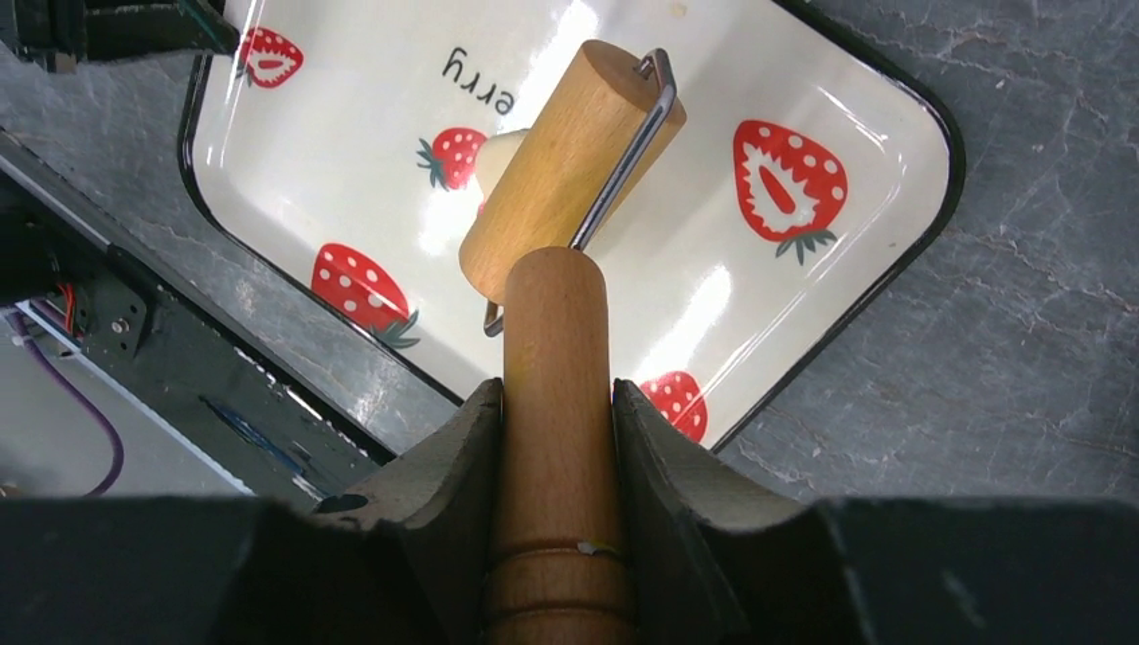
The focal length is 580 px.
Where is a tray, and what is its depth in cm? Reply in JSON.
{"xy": [793, 200], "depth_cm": 26.5}
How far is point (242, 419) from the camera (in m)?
0.439
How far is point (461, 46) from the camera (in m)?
0.284
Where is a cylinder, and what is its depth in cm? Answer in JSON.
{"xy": [603, 97], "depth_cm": 16.7}
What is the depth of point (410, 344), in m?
0.355
